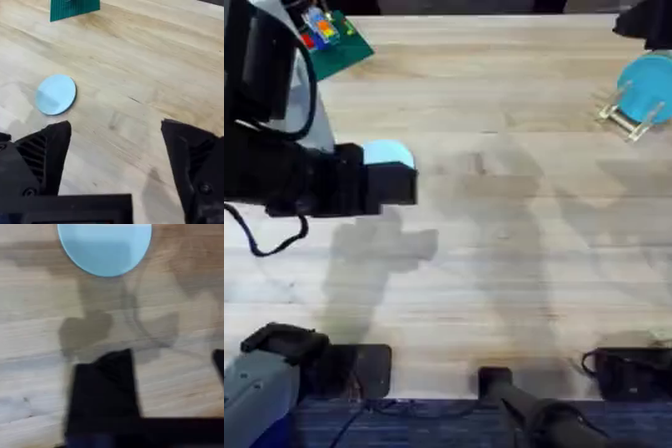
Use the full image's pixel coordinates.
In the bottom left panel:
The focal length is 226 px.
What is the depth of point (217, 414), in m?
0.415
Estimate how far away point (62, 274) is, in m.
0.280
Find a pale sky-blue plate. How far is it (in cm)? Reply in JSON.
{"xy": [104, 249], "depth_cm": 28.1}
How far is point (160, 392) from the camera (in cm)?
36.6
